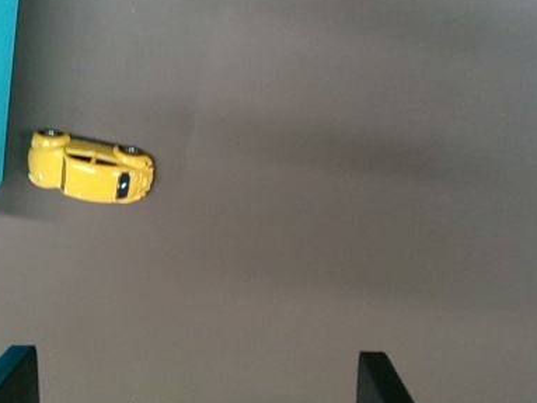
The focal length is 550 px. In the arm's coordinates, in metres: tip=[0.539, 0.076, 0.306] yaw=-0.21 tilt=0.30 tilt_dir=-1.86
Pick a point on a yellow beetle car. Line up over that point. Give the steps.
Yellow beetle car: pixel (93, 170)
Spot straight below the gripper: (228, 109)
Offset right in the image: about -0.111 m
Offset up in the image: about -0.043 m
Image right, in the arm's axes = (cos(yaw), sin(yaw)) = (cos(-0.21), sin(-0.21)) = (0.978, -0.208)
Image up, in the arm's axes = (-sin(yaw), cos(yaw)) = (0.208, 0.978)
Move = offset right * image right + offset up * image up = -0.111 * (0.978, -0.208) + (-0.043) * (0.208, 0.978) = (-0.118, -0.019) m
Target = tip + move = (0.539, 0.076) + (-0.118, -0.019) = (0.421, 0.057) m
Distance to move = sqrt((-0.118)^2 + (-0.019)^2) = 0.120 m
Lined up already (within 0.02 m)? 0.120 >= 0.02, so no
